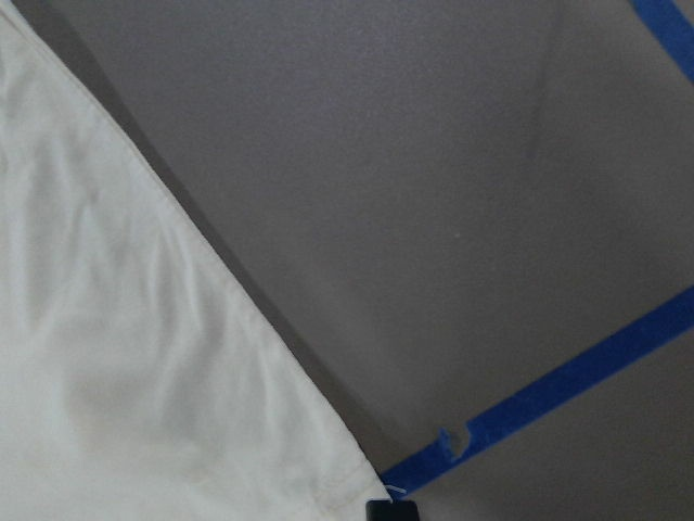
i need the depth for the spot at pixel (277, 30)
Tell me briefly.
Answer:
I'd say 181 millimeters.
Is the spot at pixel (126, 335) located more distant from the camera compared to the spot at pixel (633, 371)? (Y/N)
Answer:
Y.
Would you say the spot at pixel (352, 252) sits under 90 millimeters away from the camera? (Y/N)
Answer:
N.
